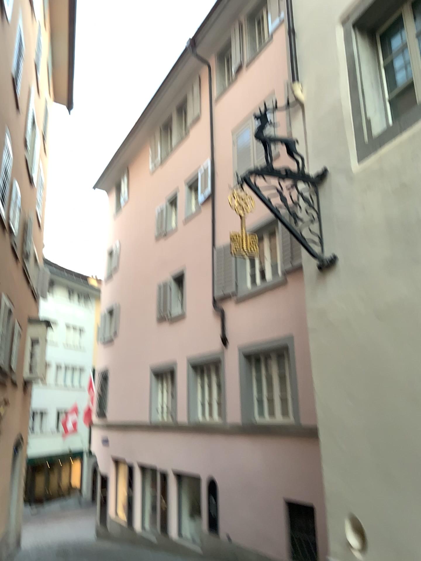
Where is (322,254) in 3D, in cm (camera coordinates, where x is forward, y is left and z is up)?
(448, -106, 24)

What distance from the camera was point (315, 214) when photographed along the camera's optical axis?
4633 mm

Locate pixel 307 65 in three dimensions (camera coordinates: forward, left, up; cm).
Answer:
(489, -100, 223)

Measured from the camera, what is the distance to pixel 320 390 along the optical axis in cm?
442

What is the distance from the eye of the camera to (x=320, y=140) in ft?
15.3

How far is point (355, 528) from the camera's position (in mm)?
3805

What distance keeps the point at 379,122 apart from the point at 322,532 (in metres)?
3.74

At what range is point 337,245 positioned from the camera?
4.30m

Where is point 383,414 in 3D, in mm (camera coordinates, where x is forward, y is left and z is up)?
(3611, -1330, -1044)

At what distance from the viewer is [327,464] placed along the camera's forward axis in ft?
13.9

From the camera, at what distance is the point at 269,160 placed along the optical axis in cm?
472

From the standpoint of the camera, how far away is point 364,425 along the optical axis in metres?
3.82

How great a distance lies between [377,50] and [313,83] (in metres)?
0.71

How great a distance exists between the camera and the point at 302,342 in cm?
477

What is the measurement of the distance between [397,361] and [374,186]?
1439 millimetres
